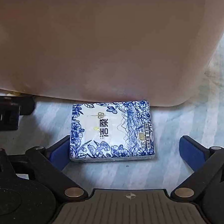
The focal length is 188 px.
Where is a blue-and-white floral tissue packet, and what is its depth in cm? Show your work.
Pixel: (111, 131)
Endpoints: (70, 133), (152, 130)
Size in the image = sqrt((152 - 70)^2 + (133 - 130)^2) = 82 px
Physical size: about 5.7 cm
Depth = focal length * physical size / size in the image = 188 * 5.7 / 82 = 13.1 cm
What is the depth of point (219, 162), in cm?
7.7
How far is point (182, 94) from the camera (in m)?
0.15
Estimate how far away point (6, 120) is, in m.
0.11
